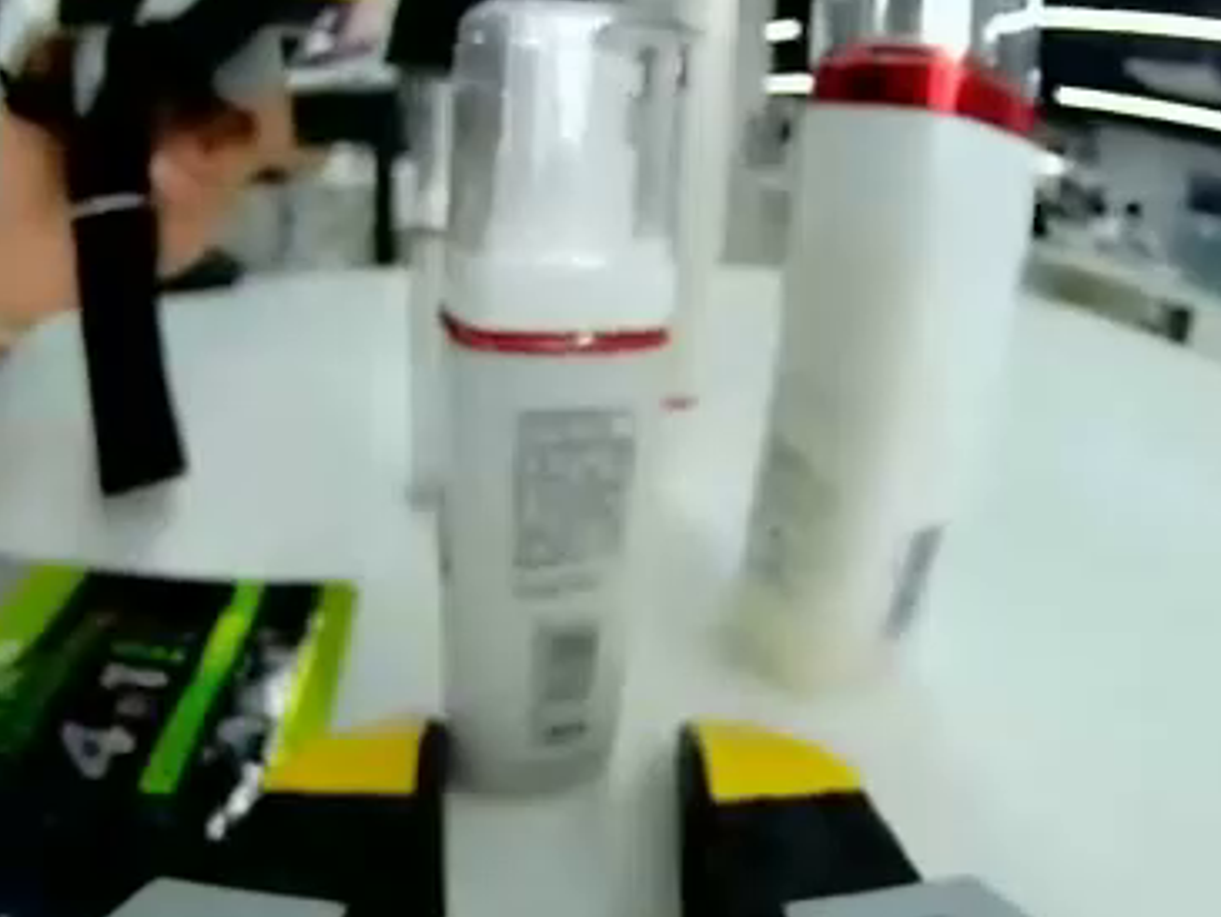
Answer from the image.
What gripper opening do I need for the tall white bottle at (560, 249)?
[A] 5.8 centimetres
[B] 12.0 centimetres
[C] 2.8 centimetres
[C]

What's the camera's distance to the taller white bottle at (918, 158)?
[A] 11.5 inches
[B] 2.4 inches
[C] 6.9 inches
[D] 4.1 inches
[D]

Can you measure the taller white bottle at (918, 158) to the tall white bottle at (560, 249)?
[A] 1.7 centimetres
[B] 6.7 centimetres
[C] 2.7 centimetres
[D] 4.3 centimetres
[B]

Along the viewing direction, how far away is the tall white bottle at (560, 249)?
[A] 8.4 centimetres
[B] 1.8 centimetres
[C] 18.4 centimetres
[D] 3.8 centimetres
[A]

